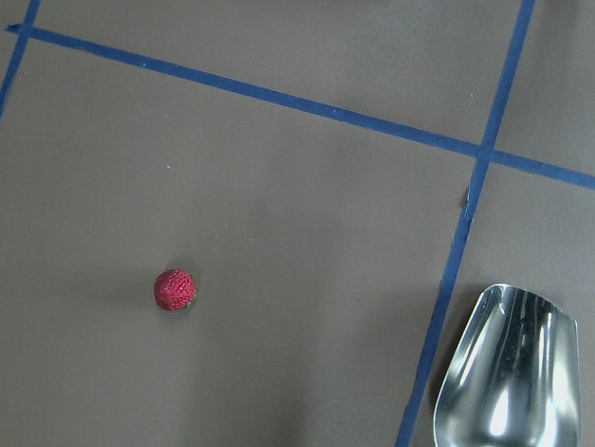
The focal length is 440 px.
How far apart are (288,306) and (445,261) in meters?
0.13

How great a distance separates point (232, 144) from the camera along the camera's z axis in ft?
1.18

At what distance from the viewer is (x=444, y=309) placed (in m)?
0.34

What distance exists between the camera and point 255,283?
350 millimetres

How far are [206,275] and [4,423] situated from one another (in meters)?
0.21

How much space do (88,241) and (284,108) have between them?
0.19m

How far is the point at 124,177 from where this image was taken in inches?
14.28

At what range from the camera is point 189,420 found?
0.35 m

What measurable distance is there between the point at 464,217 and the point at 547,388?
13.5cm

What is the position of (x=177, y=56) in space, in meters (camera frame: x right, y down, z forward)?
(-0.100, -0.139, 0.366)

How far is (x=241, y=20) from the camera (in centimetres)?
36.4

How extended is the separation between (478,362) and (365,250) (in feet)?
0.38

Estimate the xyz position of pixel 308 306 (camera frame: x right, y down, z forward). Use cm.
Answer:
(0.9, 6.5, 34.6)

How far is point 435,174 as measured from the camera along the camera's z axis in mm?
345

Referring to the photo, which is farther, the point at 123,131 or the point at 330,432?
the point at 123,131

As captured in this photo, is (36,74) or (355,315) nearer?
(355,315)

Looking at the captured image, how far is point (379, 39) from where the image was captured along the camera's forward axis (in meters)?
0.35

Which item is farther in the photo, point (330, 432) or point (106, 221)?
point (106, 221)

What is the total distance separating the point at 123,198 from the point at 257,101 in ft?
0.45

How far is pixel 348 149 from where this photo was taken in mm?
351

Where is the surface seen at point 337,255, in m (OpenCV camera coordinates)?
(0.031, 0.026, 0.347)
